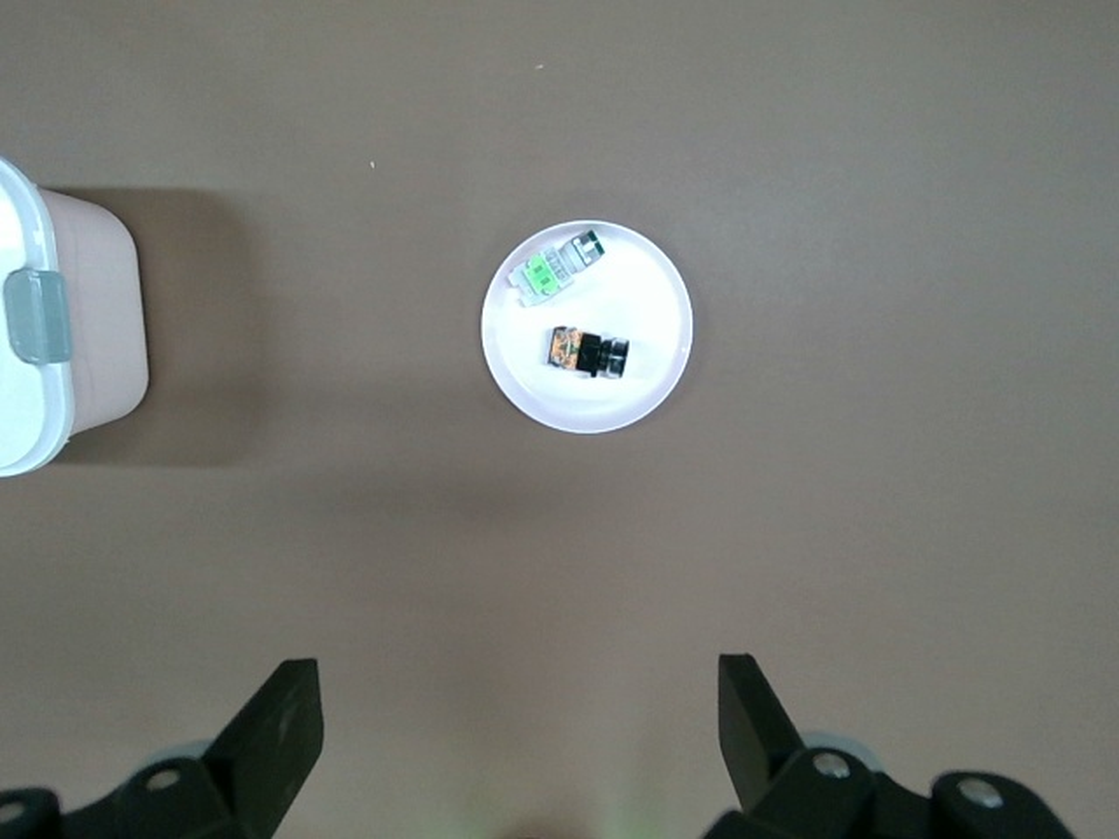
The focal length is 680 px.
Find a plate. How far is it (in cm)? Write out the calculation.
Location: (632, 296)
Endpoints: (586, 221), (586, 432)
Span in the image = 432 - 221 = 211 px
True span ~ 18.5 cm
Depth = focal length * true span / span in the image = 680 * 18.5 / 211 = 59.6 cm
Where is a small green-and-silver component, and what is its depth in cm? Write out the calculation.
Location: (549, 270)
Endpoints: (520, 288), (601, 244)
Span in the image = sqrt((601 - 520)**2 + (288 - 244)**2) = 92 px
True span ~ 7.9 cm
Depth = focal length * true span / span in the image = 680 * 7.9 / 92 = 58.4 cm
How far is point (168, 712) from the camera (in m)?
0.702
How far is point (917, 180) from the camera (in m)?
0.571
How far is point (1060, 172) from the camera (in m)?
0.562
